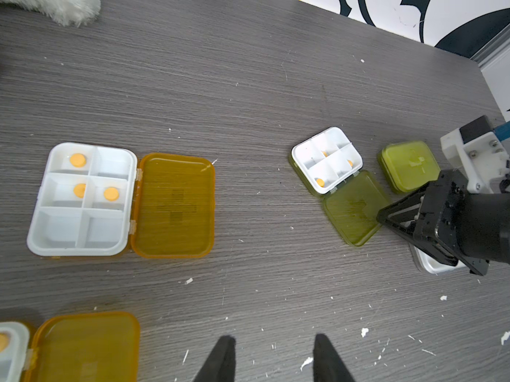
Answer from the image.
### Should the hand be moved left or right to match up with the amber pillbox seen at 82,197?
Left.

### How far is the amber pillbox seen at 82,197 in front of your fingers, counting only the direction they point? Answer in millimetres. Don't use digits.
One hundred thirty-two millimetres.

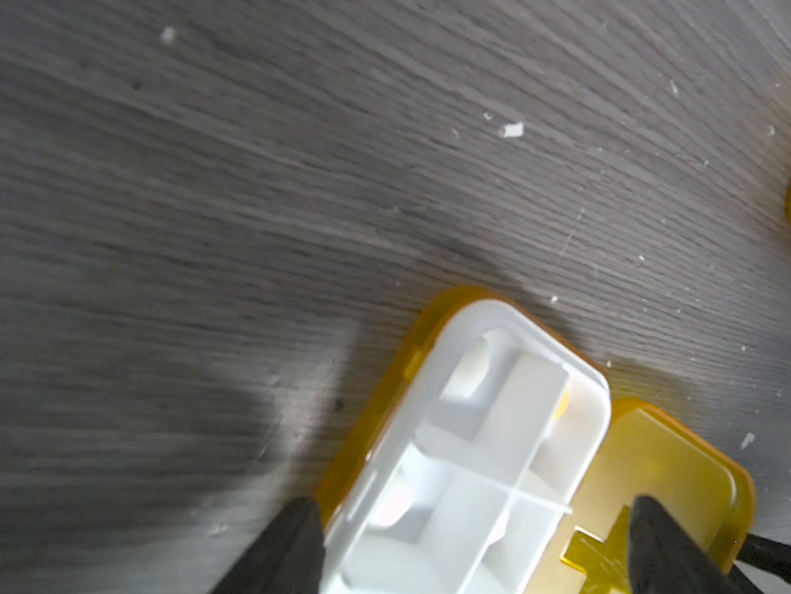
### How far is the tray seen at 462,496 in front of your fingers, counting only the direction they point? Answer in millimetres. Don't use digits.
Seventeen millimetres.

